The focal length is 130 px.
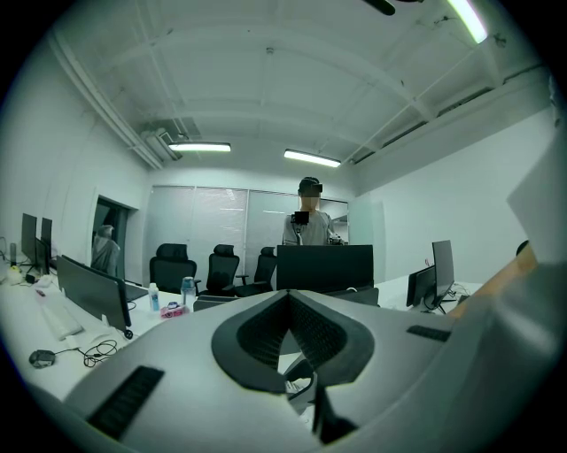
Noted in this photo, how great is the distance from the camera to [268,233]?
2721mm

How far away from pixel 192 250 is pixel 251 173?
6.702 feet

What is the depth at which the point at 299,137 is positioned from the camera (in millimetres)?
2761

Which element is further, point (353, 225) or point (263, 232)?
point (353, 225)

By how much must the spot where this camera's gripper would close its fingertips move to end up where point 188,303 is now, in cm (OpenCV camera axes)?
(-52.9, 37.7, 46.0)

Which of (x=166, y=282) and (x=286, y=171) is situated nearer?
(x=166, y=282)

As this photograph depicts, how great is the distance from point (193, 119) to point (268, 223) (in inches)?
109.22

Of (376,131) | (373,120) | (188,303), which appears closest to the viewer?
(188,303)

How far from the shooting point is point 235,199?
8.718 feet

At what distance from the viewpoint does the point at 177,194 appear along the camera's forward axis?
2.395 meters

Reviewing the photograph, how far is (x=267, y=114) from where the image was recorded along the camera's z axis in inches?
77.34

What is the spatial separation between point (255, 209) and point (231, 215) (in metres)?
0.506

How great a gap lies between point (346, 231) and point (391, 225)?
1.101 m

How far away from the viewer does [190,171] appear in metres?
2.511

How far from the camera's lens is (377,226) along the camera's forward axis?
8.167ft

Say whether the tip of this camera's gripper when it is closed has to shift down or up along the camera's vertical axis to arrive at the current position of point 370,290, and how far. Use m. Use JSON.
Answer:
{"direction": "down", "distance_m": 0.256}

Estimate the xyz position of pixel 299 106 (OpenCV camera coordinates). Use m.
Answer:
(0.282, -2.149, 1.940)

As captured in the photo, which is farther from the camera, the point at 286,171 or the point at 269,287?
the point at 286,171

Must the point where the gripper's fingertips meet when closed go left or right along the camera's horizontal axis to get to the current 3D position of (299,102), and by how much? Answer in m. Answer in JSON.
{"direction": "right", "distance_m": 0.250}

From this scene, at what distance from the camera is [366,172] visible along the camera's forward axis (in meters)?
3.148

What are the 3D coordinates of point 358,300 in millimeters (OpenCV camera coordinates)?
(329, 337, 503)

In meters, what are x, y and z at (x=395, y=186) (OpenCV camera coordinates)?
(2.363, -0.825, 2.299)

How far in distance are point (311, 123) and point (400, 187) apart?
2208mm

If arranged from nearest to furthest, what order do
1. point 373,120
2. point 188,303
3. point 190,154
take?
point 188,303, point 373,120, point 190,154

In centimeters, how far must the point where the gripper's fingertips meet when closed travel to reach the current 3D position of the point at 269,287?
219.0

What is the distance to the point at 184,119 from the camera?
6.378ft

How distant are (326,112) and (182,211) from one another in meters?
3.459
